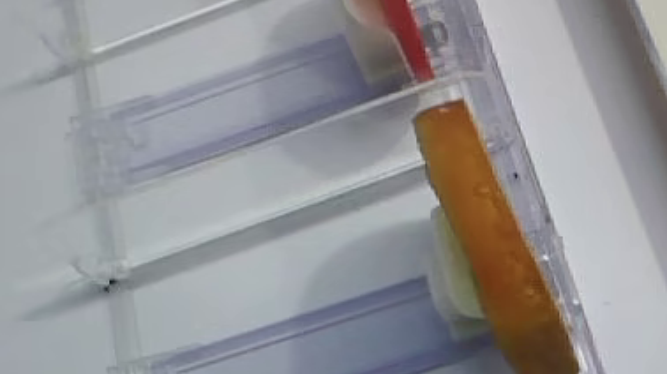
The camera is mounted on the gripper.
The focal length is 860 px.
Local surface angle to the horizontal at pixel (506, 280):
22°
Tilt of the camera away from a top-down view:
28°
